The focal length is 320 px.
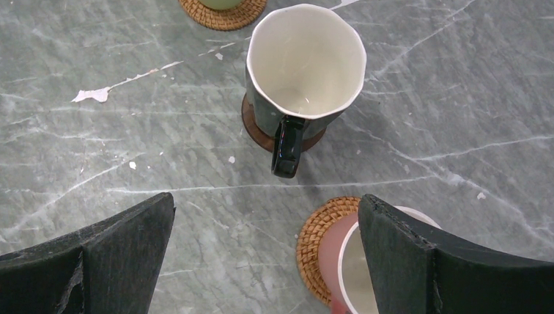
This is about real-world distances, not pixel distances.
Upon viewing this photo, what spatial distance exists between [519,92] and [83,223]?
48.8 cm

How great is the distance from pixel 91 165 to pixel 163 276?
0.13m

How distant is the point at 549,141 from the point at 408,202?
190mm

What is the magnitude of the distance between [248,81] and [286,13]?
0.05 metres

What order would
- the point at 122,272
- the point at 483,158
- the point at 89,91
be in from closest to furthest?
the point at 122,272 < the point at 89,91 < the point at 483,158

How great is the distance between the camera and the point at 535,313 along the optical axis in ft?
0.17

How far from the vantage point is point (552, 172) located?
1.150 ft

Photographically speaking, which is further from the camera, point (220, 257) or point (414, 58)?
point (414, 58)

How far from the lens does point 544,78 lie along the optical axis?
1.232 feet

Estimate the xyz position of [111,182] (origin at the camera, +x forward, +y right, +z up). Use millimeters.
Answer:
(300, -158, -24)

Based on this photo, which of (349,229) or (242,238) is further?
(242,238)

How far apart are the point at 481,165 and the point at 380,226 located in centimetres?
29.3

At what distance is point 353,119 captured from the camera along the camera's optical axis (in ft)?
1.11

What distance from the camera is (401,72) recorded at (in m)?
0.36

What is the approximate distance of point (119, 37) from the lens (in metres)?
0.33

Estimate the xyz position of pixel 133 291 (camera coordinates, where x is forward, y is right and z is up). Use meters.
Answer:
(0.109, -0.050, -0.047)

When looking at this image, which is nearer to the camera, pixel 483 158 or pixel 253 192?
pixel 253 192

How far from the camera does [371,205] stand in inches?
5.05

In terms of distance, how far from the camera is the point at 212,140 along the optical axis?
319 mm

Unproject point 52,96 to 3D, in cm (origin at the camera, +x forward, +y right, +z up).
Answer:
(31.1, -22.1, 5.9)

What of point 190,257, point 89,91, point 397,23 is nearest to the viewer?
point 190,257

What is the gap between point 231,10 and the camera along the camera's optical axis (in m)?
0.34

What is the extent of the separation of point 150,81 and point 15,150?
0.14 meters
